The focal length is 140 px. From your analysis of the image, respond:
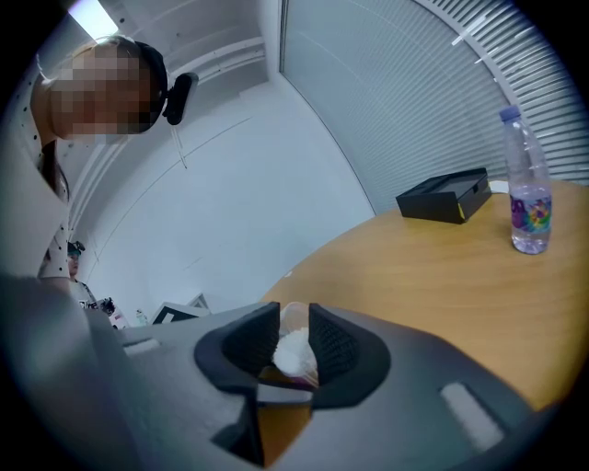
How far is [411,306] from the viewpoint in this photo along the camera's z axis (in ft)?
0.499

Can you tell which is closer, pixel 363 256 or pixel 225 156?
pixel 363 256

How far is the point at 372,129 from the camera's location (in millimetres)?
671

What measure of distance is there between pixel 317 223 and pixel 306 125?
1.050m

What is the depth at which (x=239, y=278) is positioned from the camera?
1.317m

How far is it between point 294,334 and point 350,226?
1314 mm

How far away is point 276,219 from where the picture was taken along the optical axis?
1302 millimetres

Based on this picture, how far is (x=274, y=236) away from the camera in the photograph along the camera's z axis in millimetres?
1312

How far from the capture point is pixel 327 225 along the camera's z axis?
4.363 feet

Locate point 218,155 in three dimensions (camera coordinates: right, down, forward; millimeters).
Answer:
(-806, -819, 1230)

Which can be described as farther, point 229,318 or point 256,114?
point 256,114

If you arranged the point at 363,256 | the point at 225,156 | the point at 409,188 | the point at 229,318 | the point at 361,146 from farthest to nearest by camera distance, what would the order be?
the point at 225,156 → the point at 361,146 → the point at 409,188 → the point at 363,256 → the point at 229,318

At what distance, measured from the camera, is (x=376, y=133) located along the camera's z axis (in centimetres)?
66.3

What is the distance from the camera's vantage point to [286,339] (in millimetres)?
133

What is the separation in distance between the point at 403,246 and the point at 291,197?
1.113 meters

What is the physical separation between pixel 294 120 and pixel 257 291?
186.1cm

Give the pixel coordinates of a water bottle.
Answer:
(527,198)

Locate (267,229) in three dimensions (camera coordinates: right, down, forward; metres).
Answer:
(-0.270, -0.043, 1.303)
